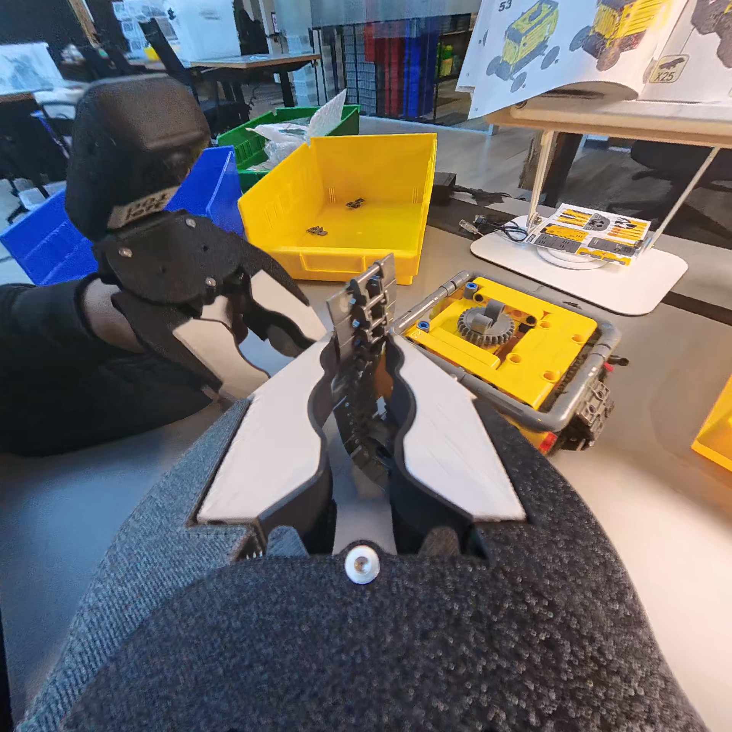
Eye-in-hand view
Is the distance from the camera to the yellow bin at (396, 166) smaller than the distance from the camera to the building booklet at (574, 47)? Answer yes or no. no
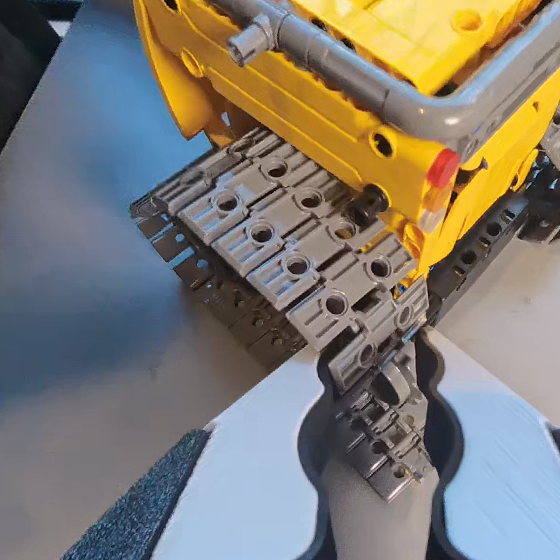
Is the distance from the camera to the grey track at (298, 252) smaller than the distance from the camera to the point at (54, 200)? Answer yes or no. yes
